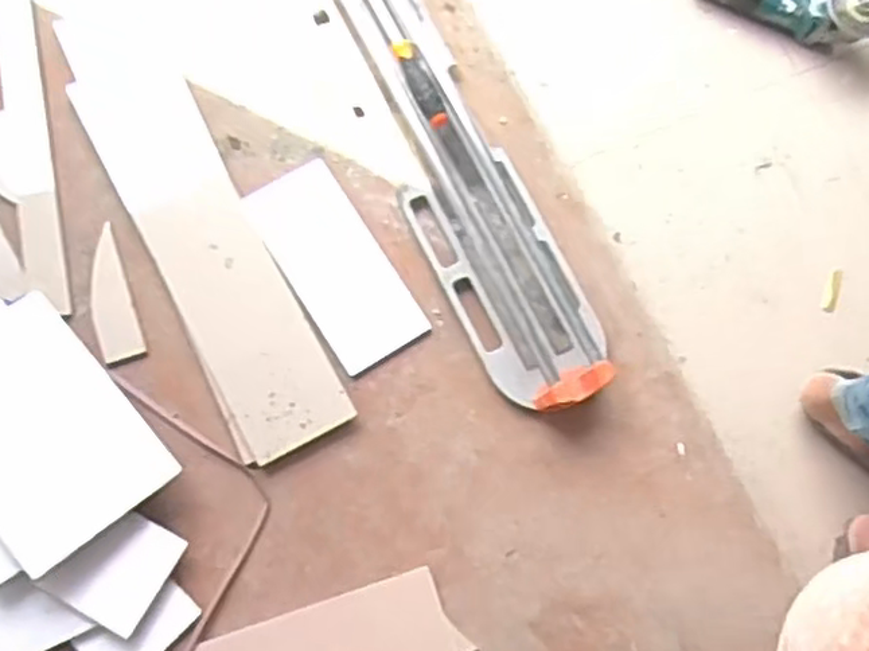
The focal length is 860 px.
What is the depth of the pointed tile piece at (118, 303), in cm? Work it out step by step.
Opposite edges: (104, 223), (143, 355)
True span ≈ 15.5 cm
Span in the image = √((143 − 104)² + (355 − 223)²) = 138 px
Distance from the camera = focal length × true span ÷ span in the image = 860 × 15.5 ÷ 138 = 96.6 cm
